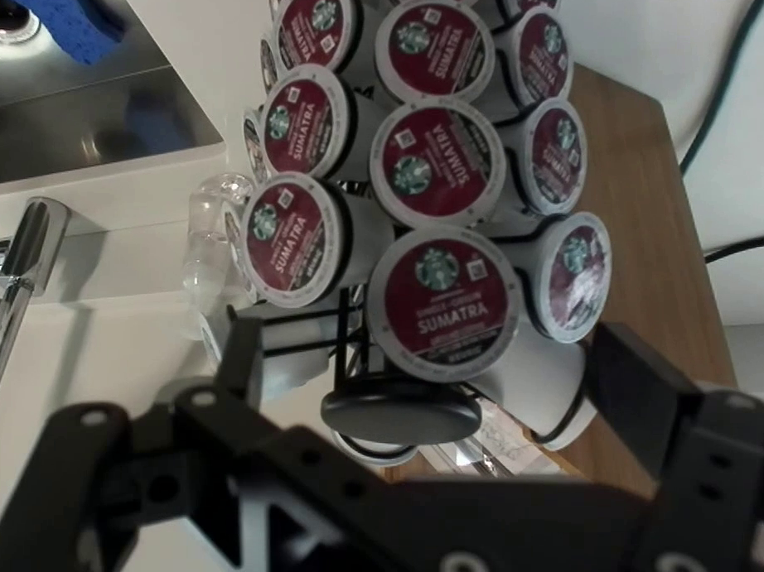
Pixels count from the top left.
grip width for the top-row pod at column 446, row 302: 5 cm
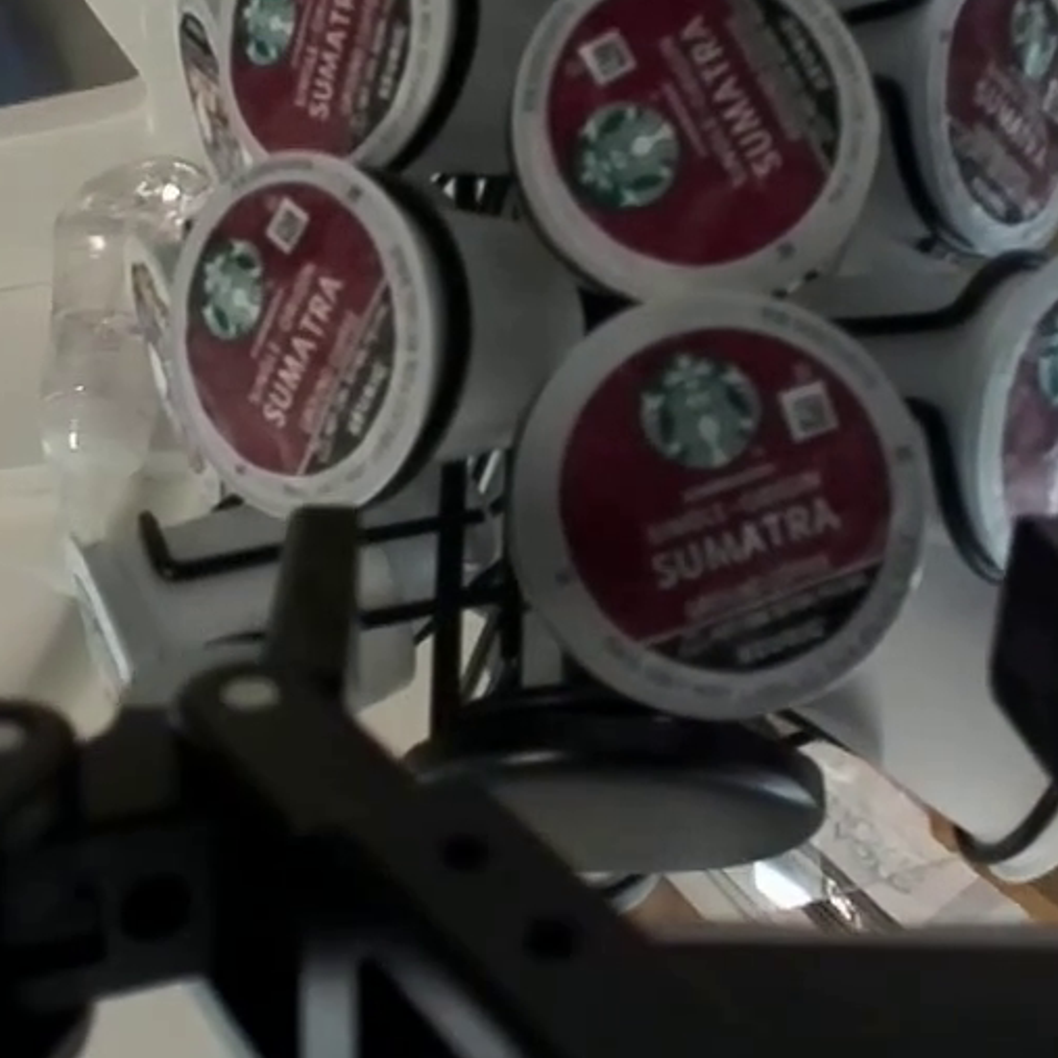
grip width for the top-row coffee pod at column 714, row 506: 5 cm
